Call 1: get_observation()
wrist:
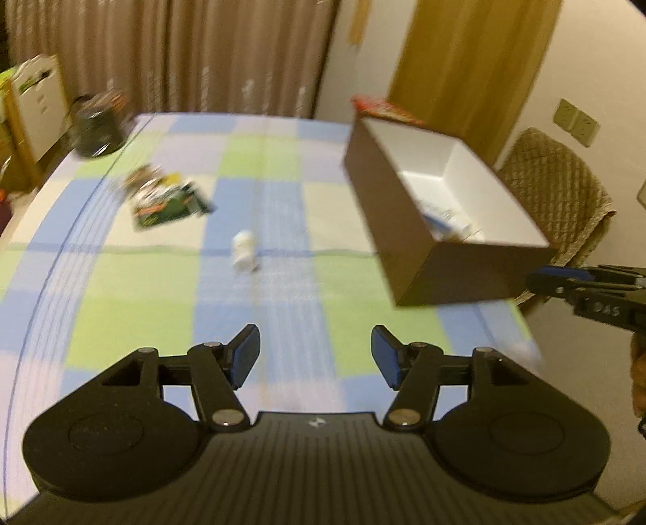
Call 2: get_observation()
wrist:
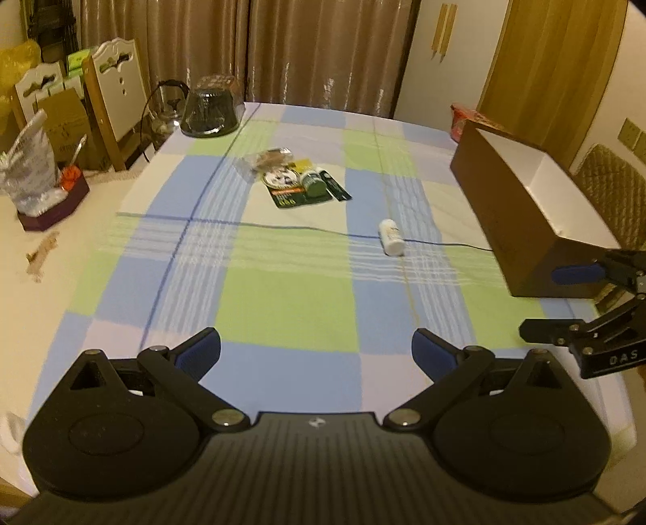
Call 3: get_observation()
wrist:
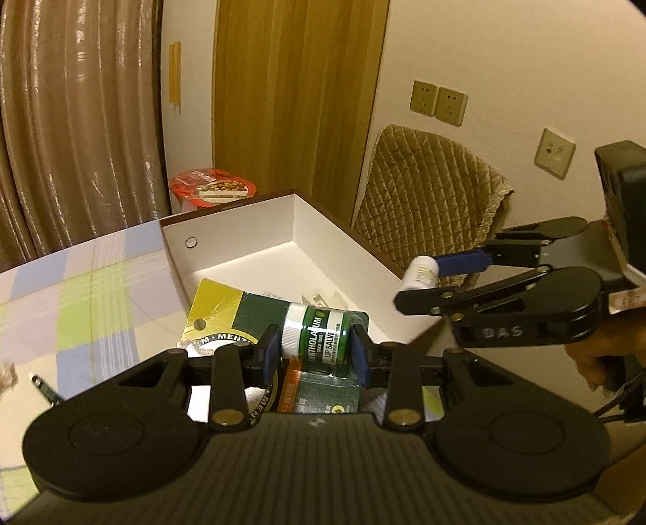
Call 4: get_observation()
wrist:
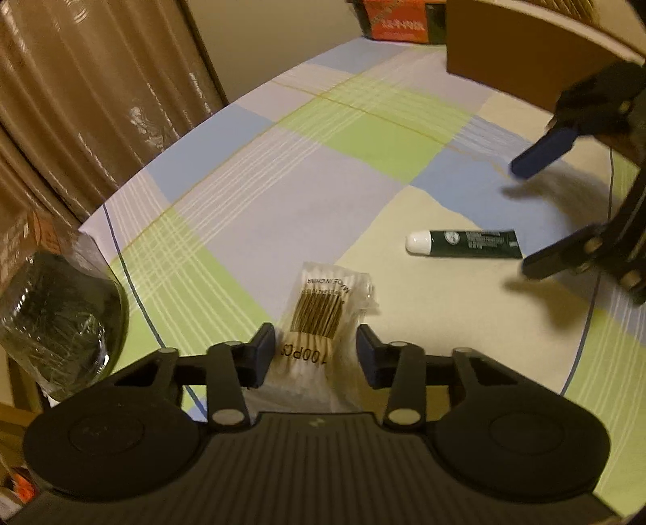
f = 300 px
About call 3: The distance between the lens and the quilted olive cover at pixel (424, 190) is 71 centimetres.
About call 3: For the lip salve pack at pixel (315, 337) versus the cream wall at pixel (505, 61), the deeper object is the cream wall.
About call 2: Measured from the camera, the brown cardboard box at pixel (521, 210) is 34 centimetres away.
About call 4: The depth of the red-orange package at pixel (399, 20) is 36 centimetres.
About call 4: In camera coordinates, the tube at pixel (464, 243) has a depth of 17 centimetres.
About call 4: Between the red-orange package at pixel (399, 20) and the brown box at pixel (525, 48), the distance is 23 centimetres.
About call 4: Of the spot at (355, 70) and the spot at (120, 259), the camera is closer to the spot at (120, 259).
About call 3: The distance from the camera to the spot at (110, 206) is 121 centimetres.
